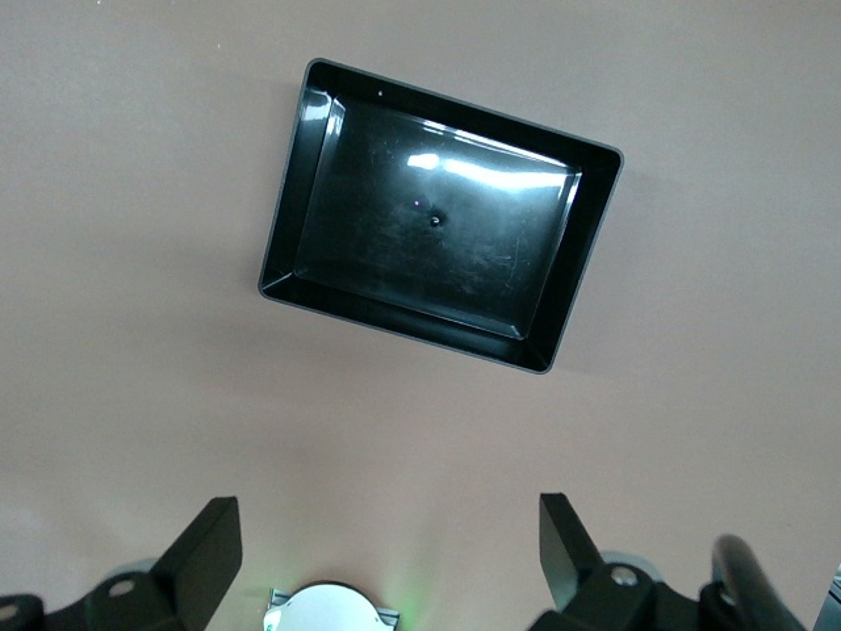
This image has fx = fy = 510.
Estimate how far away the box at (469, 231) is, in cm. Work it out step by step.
Physical span ≈ 32.9 cm
Endpoints: (283, 175), (585, 267)
Span in pixels = sqrt((585 - 283)^2 + (267 - 175)^2) = 316 px
Distance from the camera = focal length * physical span / span in pixels = 510 * 32.9 / 316 = 53.1 cm
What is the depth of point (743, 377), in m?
0.641
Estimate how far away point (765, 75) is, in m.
0.565
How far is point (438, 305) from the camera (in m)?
0.631
